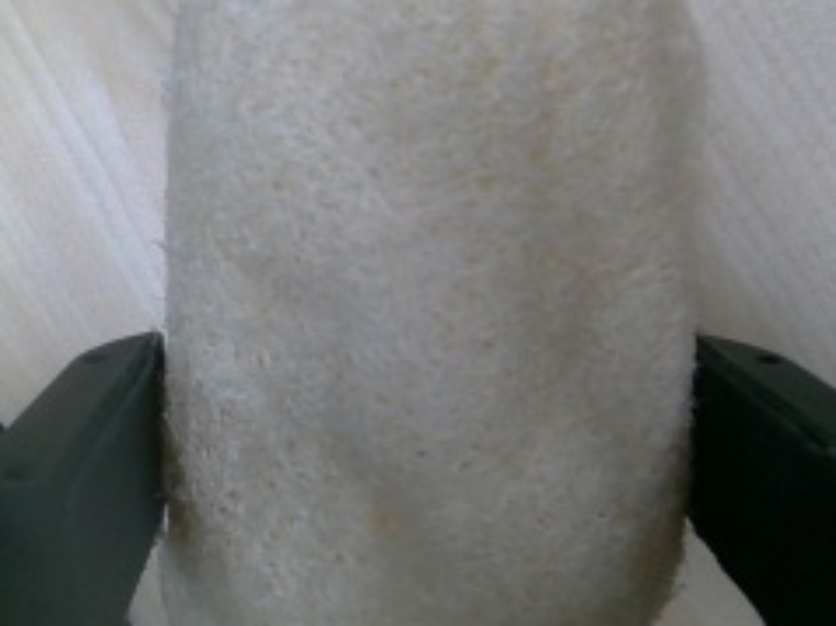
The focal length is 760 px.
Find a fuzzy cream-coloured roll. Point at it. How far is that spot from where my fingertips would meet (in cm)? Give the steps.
Where the fingertips would meet: at (412, 379), depth: about 11.2 cm
Fuzzy cream-coloured roll: at (424, 319), depth: about 6.9 cm
Ahead = object depth - fingertip depth = 6.9 - 11.2 = -4.3 cm
Right of the fingertips: about -0.2 cm
Down from the fingertips: about -0.8 cm
Straight-line distance = sqrt(ahead^2 + right^2 + down^2) = sqrt((-4.3)^2 + (-0.2)^2 + (-0.8)^2) = 4.4 cm
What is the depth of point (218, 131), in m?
0.072
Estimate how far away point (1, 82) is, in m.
0.151
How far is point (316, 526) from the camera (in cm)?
7.5
